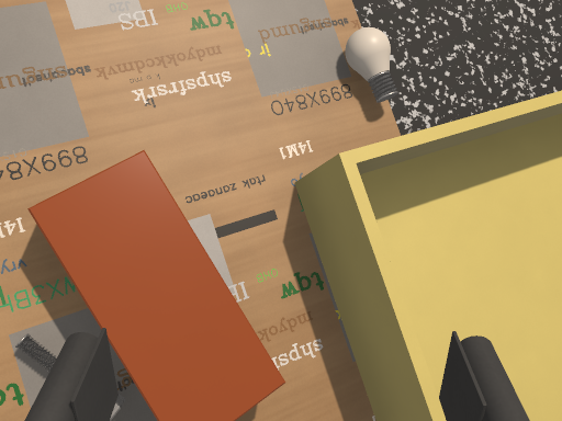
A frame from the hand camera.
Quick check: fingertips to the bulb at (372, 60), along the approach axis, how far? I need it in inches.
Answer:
Approx. 8.3 inches.
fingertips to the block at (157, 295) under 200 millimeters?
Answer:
yep
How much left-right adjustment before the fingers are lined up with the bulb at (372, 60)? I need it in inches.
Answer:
Just about 2.0 inches to the right.
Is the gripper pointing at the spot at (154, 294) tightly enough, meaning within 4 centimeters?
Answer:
nope
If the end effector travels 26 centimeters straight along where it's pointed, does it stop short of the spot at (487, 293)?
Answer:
nope
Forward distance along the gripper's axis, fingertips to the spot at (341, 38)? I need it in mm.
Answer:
239 millimeters forward.
